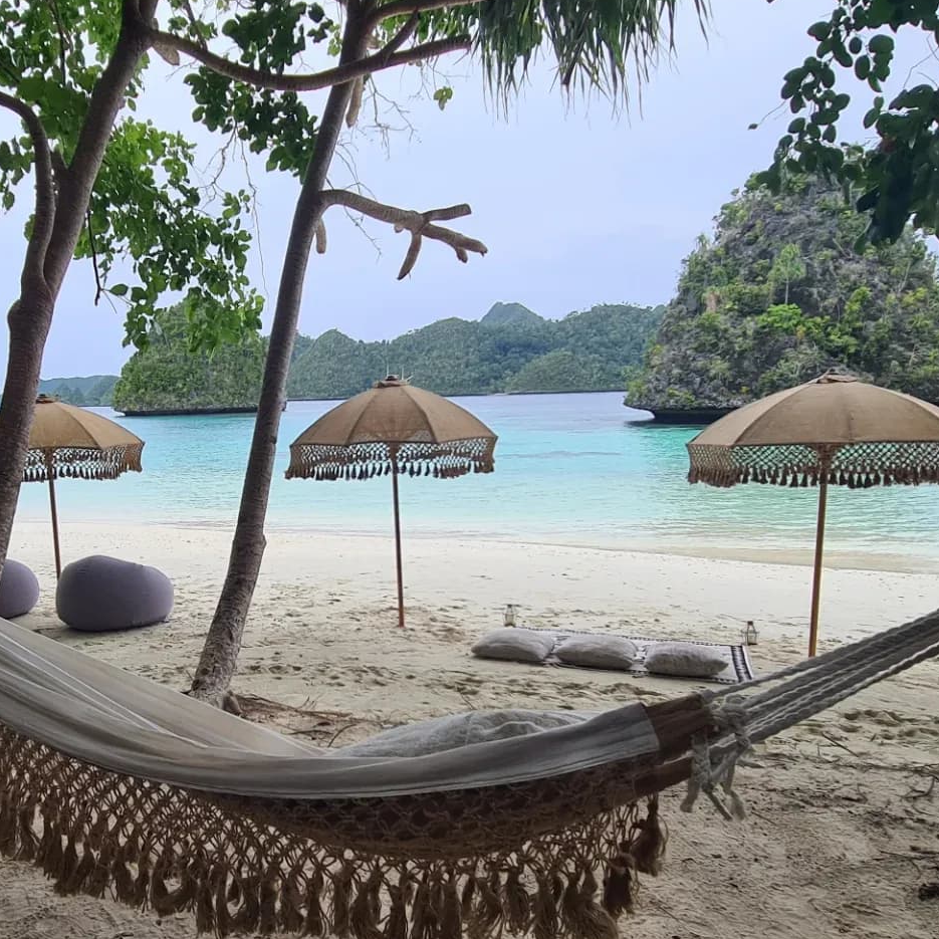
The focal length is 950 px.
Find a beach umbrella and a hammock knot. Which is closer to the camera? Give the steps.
Beach umbrella: at (837, 447), depth ~ 494.6 cm
Hammock knot: at (719, 759), depth ~ 172.0 cm
Depths: 172.0 < 494.6
Answer: hammock knot
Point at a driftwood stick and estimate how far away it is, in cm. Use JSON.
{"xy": [407, 225], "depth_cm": 464.2}
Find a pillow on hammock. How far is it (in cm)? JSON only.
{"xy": [458, 732], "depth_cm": 200.4}
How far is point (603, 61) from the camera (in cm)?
347.5
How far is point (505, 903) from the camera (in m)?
1.866
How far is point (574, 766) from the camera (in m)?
1.769
